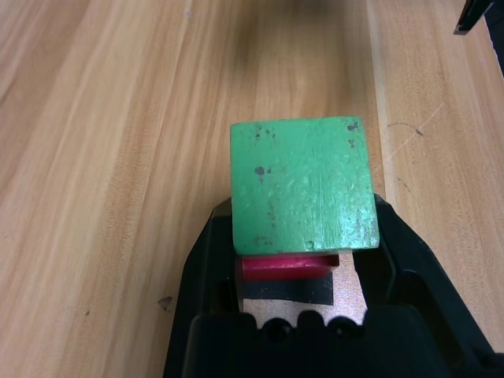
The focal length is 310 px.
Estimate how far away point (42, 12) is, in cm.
23.6
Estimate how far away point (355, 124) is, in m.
0.09
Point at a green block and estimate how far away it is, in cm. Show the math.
Location: (303, 198)
Opposite edges: (232, 190), (371, 182)
Size in the image = sqrt((371 - 232)^2 + (190 - 182)^2) = 139 px
True size: about 3.9 cm
Depth = focal length * true size / size in the image = 310 * 3.9 / 139 = 8.7 cm
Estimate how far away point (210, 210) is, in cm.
17.4
